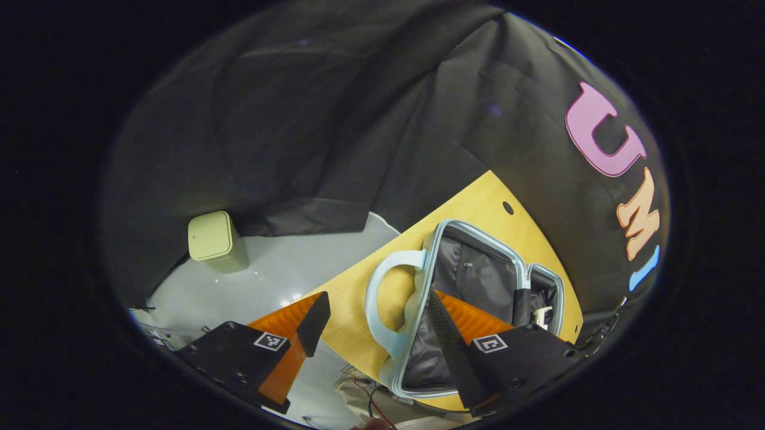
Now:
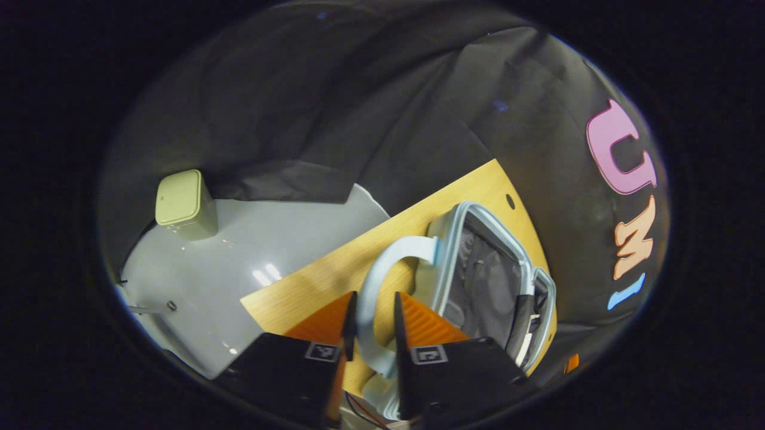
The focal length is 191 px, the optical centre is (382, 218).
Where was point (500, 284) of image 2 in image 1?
[494, 282]
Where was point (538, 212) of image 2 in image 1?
[539, 212]
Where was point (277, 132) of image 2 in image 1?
[292, 174]
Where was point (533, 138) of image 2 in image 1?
[519, 144]
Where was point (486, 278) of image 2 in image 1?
[478, 278]
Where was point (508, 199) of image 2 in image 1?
[506, 205]
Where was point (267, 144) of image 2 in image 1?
[285, 185]
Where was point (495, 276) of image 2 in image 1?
[488, 276]
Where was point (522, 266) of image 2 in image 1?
[516, 264]
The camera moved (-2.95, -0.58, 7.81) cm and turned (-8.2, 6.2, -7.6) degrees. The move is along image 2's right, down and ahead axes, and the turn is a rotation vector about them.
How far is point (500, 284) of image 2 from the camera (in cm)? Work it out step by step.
Same point in image 1: (494, 282)
Lens distortion: too large to triangulate
Depth ≈ 22.8 cm
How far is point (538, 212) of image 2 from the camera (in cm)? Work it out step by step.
Same point in image 1: (539, 212)
Lens distortion: too large to triangulate
Depth ≈ 52.5 cm
